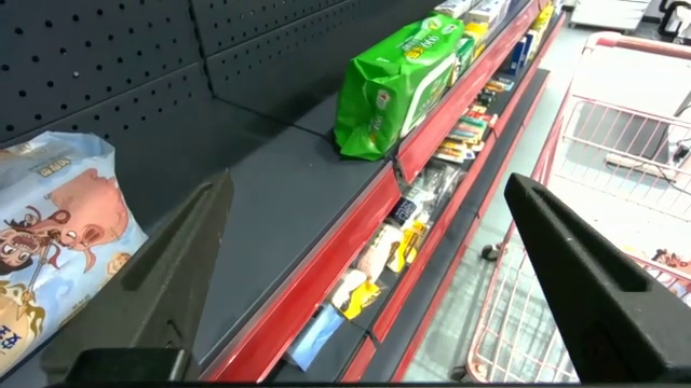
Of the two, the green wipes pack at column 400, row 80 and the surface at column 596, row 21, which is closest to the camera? green wipes pack at column 400, row 80
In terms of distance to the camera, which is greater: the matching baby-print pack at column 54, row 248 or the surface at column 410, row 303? surface at column 410, row 303
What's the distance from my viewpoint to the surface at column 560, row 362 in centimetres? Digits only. 110.5
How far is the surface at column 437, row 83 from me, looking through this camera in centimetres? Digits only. 39.9
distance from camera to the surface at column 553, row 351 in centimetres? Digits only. 114.5
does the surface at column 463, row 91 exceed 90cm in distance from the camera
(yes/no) No.
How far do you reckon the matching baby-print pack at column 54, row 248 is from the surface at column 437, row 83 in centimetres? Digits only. 38.4
